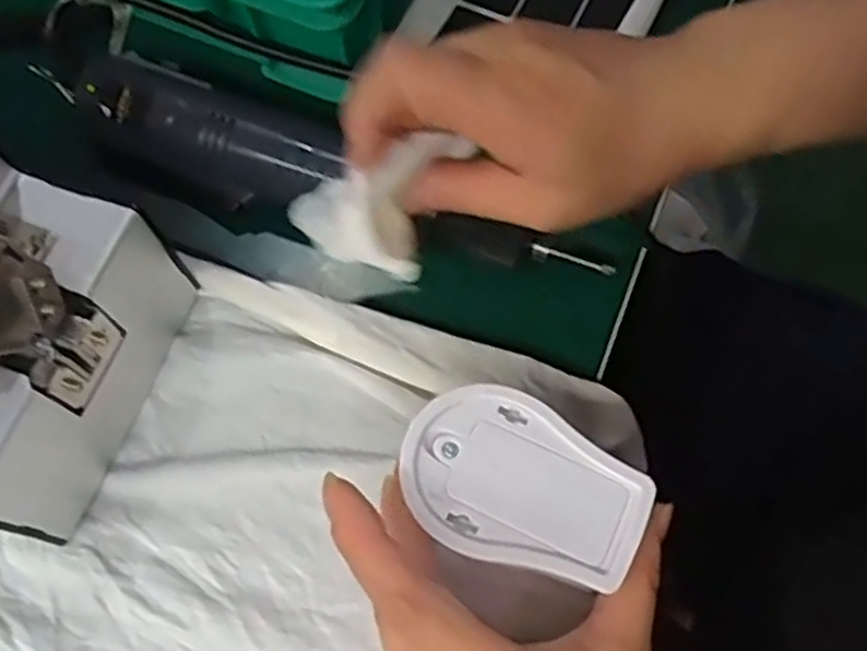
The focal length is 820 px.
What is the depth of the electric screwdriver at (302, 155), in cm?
38.5
